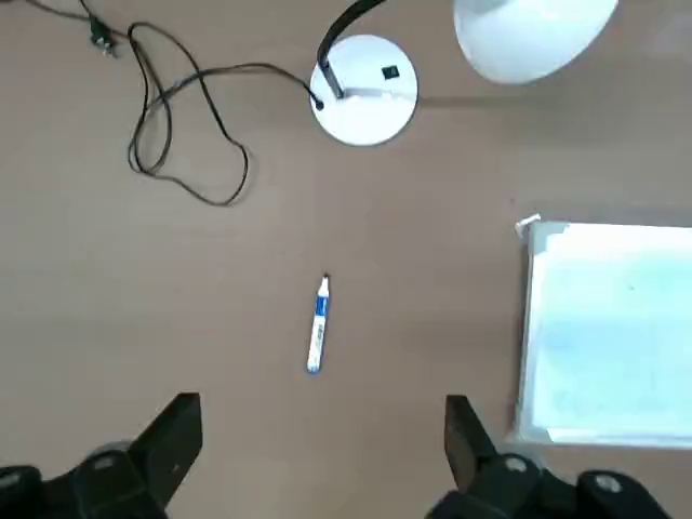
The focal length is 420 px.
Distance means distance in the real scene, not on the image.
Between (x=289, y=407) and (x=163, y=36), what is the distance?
53.1 cm

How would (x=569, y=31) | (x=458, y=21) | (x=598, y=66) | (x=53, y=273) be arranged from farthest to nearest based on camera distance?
(x=53, y=273), (x=598, y=66), (x=458, y=21), (x=569, y=31)

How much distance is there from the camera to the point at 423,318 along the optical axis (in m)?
0.568

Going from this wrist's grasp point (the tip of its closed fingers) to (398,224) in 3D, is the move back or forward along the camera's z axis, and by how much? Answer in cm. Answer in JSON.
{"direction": "forward", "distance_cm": 40.6}

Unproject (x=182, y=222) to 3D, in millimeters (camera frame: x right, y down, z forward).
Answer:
(-226, -59, 572)

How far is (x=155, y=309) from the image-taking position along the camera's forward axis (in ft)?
1.906

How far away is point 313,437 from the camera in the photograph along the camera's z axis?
58.3cm

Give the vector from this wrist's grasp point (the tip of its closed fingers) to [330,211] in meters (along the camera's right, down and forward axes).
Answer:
(-0.015, -0.123, 0.408)

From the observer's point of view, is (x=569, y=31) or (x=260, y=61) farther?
(x=260, y=61)

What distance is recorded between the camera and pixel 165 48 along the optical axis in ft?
1.832

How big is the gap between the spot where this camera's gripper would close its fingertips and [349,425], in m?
0.457

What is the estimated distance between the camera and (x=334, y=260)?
568 mm

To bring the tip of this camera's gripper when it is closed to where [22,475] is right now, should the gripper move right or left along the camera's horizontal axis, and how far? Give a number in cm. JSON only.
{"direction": "left", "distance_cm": 6.4}

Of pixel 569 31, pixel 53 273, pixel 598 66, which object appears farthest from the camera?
pixel 53 273

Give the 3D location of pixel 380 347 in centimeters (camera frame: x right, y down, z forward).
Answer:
(4.4, 11.2, 57.3)

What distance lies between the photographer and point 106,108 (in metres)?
0.566

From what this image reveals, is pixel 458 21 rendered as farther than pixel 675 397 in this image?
No

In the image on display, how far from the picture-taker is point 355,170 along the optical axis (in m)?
0.559

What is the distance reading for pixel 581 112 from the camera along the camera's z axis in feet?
1.783

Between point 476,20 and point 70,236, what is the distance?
1.873 ft

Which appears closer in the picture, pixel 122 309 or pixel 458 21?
pixel 458 21

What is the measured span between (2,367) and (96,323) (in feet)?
0.503

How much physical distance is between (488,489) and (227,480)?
0.600 metres

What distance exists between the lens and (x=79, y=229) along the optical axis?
57.8 cm

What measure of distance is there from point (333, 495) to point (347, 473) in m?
0.039

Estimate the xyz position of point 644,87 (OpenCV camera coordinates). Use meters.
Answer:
(0.384, -0.231, 0.538)

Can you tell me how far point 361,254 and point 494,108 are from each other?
0.259 m
